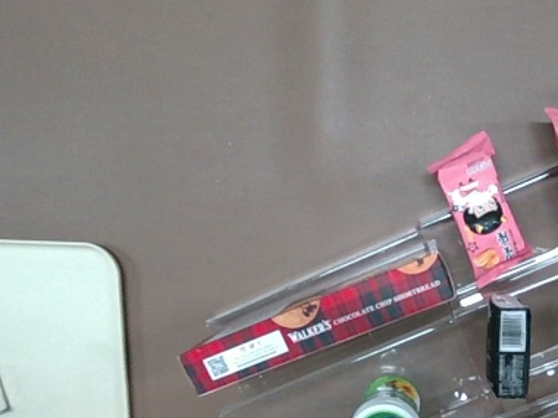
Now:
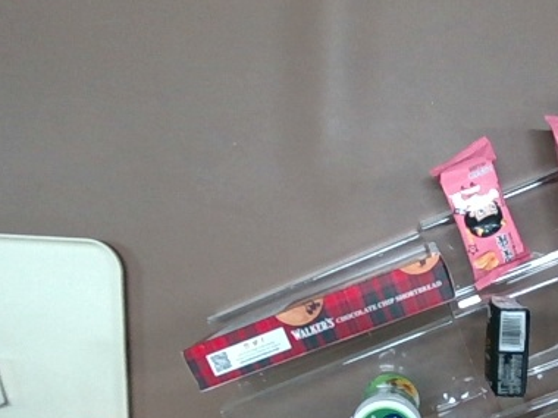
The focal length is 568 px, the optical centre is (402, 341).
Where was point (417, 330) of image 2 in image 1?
[417, 331]
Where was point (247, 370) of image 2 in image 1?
[244, 374]
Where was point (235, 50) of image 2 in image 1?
[228, 48]
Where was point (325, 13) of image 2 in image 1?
[318, 8]
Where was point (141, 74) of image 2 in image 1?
[134, 74]
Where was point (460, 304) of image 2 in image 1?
[462, 302]
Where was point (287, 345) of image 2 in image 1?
[284, 348]
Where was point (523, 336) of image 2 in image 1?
[524, 336]
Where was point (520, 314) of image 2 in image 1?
[520, 314]
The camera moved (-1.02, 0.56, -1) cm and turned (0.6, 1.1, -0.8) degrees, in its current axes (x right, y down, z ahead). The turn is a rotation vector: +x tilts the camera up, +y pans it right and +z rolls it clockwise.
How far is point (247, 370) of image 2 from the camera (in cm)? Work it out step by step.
Match in image 1: (244, 374)
Lens distortion: small
With the camera's turn undone = (244, 374) rotated by (-0.6, -1.1, 0.8) degrees = (232, 378)
Disparity in x = 232 - 247 = -15 px
Pixels from centre = 232 - 402 = -170 px
Depth = (focal length × move right - pixels from centre × move ahead) / disparity = (568 × (-1.02) - (-170) × (-1)) / (-15) = (-579.36 - 170) / (-15) = -749.36 / (-15) = 50.0 cm
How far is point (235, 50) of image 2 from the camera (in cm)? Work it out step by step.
Match in image 1: (228, 48)
Lens distortion: small
With the camera's turn undone = (228, 48) rotated by (-0.6, -1.1, 0.8) degrees = (221, 51)
Disparity in x = 221 - 235 = -14 px
Pixels from centre = 221 - 402 = -181 px
Depth = (focal length × move right - pixels from centre × move ahead) / disparity = (568 × (-1.02) - (-181) × (-1)) / (-14) = (-579.36 - 181) / (-14) = -760.36 / (-14) = 54.3 cm
